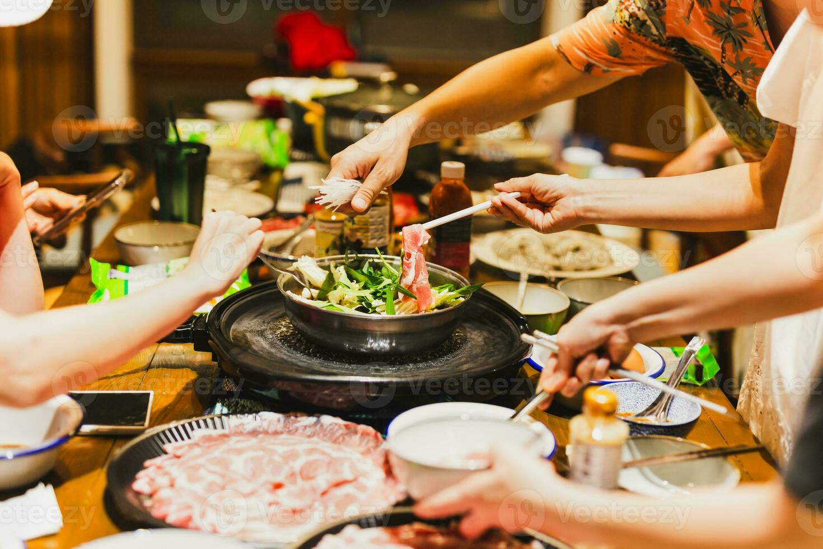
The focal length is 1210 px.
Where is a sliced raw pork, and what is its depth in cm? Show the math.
Pixel: (270, 477)
Opposite edges: (131, 487), (388, 466)
Apparent size = sqrt((388 - 131)**2 + (487 - 466)**2) = 258 px
Actual size ~ 25.1 cm
Depth = focal length * actual size / apparent size = 1210 * 25.1 / 258 = 117.7 cm
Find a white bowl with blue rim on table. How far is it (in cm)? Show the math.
Pixel: (457, 443)
Opposite edges: (389, 454), (546, 426)
Apparent size = sqrt((546 - 389)**2 + (454 - 426)**2) = 159 px
Actual size ~ 15.5 cm
Depth = focal length * actual size / apparent size = 1210 * 15.5 / 159 = 118.0 cm
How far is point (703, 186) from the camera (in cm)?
148.7
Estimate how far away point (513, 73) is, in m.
1.721
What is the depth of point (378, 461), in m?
1.223
